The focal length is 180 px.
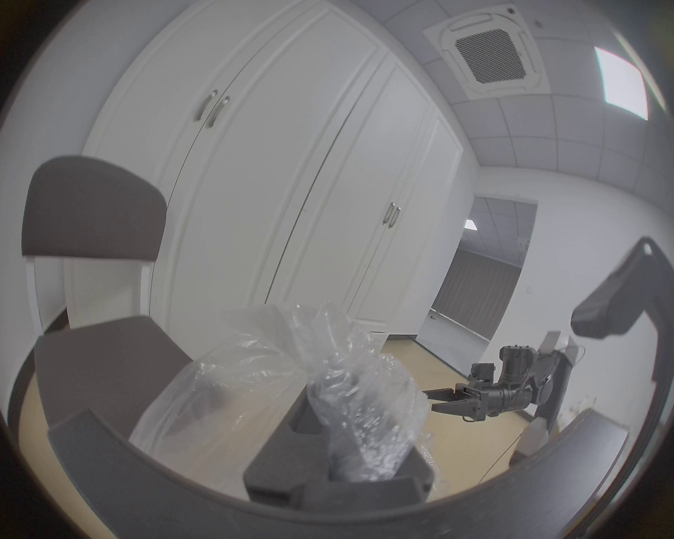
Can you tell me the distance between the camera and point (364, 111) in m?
0.57

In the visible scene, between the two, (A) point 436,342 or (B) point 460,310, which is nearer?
(A) point 436,342

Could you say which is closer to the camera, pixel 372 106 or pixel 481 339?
pixel 372 106

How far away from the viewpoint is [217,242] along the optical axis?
0.50 meters

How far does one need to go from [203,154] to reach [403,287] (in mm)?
1097

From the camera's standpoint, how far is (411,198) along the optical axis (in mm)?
839

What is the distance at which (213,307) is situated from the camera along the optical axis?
551 mm

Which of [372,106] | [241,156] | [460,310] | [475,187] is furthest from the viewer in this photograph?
[460,310]

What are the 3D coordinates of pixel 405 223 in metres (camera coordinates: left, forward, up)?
(-0.352, 0.876, 0.236)

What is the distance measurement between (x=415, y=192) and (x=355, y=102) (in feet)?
1.67

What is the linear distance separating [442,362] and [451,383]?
521 mm

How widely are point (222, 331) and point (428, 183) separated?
46.89 inches

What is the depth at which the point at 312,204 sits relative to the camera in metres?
0.62

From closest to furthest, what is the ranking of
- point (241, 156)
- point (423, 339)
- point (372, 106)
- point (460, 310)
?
1. point (241, 156)
2. point (372, 106)
3. point (423, 339)
4. point (460, 310)

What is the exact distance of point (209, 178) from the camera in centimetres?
42.9

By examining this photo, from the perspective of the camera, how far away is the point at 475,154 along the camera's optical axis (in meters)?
2.00

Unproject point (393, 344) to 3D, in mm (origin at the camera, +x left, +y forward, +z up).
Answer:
(-702, 2107, -922)

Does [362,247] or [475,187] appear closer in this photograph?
[362,247]

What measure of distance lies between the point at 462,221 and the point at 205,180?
2.89 meters

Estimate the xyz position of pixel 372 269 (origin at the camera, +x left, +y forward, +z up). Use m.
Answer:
(-0.171, 0.860, 0.004)

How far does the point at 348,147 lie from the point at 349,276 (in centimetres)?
53.0

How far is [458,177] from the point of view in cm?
189.1

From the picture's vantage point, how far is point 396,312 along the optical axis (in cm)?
106.2
